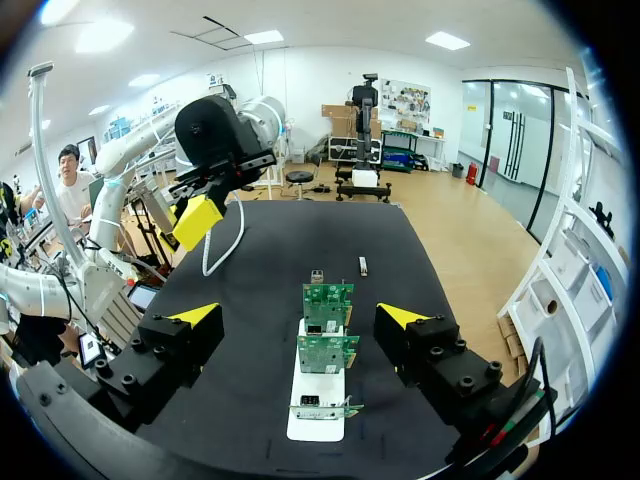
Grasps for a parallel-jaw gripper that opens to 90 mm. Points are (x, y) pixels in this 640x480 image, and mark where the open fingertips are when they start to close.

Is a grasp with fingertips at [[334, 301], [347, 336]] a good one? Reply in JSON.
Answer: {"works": false, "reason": "misses"}

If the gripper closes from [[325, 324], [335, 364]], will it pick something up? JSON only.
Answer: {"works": true}

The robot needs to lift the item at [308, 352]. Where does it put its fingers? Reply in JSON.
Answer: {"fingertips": [[292, 346], [361, 342]]}

